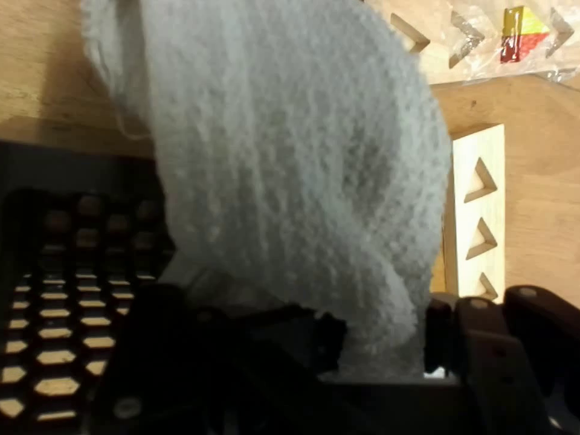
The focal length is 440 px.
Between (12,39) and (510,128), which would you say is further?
(510,128)

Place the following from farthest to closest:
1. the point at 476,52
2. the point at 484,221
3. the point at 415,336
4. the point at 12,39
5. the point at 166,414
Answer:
the point at 484,221
the point at 476,52
the point at 12,39
the point at 415,336
the point at 166,414

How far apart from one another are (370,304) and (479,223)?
0.932 ft

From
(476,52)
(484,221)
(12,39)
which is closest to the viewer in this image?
(12,39)

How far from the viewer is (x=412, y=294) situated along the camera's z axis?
0.417 ft

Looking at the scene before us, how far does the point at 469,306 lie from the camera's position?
0.408 feet

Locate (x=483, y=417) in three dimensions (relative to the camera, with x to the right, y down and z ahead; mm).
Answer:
(32, 33, 77)

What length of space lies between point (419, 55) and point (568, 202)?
0.242 meters

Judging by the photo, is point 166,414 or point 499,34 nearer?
point 166,414

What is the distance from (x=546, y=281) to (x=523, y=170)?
0.126 metres

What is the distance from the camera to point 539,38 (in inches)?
12.53

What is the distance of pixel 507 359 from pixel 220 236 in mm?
68

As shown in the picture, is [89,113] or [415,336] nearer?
[415,336]

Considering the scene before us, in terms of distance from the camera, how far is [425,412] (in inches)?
3.47

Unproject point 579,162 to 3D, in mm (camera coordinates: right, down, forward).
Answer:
(261, -50, 423)

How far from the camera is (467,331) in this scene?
10.8 centimetres

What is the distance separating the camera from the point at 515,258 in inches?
16.32

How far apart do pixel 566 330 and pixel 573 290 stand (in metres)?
0.423

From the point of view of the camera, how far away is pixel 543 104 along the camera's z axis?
0.380 metres

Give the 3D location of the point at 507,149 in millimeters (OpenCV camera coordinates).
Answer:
(175, -55, 374)

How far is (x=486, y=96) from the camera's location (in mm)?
348

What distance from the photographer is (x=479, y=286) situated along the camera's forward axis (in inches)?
15.35

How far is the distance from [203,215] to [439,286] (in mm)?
306
